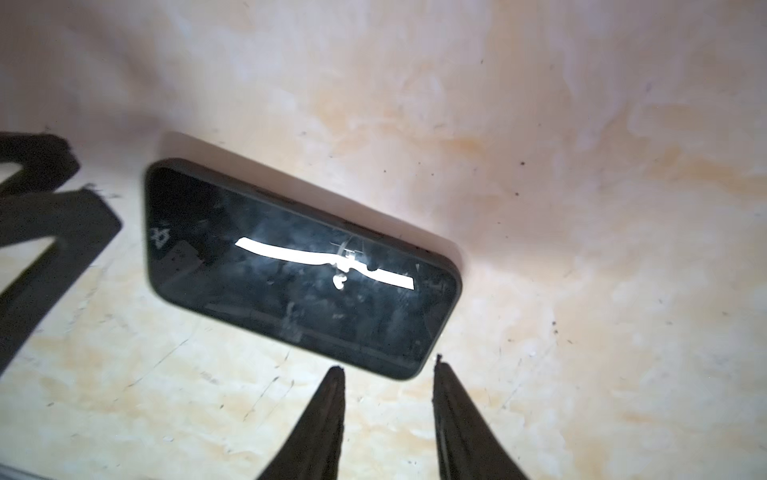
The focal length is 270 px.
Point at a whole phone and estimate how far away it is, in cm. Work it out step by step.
Pixel: (299, 266)
Edges: (144, 218), (442, 329)
Span in the image = √((442 - 144)² + (329 - 218)²) = 318 px
Actual span ≈ 15.5 cm
Depth = focal length × actual span / span in the image = 270 × 15.5 / 318 = 13.2 cm
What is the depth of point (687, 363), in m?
0.141
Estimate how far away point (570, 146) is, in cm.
10.9
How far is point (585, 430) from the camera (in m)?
0.164
